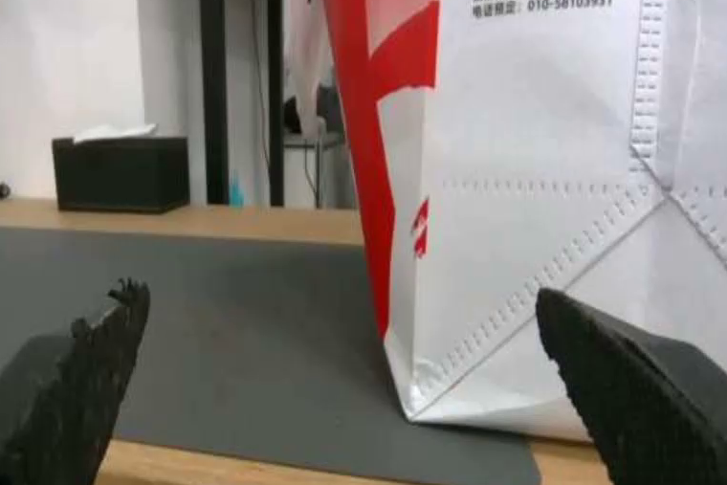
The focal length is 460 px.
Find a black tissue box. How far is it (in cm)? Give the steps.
Position in the image: (131, 173)
Edges: (55, 175), (187, 175)
Size in the image = 187 − 55 = 132 px
True size ≈ 22.4 cm
Depth = focal length × true size ÷ size in the image = 460 × 22.4 ÷ 132 = 78.1 cm
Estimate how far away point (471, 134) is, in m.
0.235
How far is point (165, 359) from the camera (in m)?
0.337
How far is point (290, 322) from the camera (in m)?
0.398
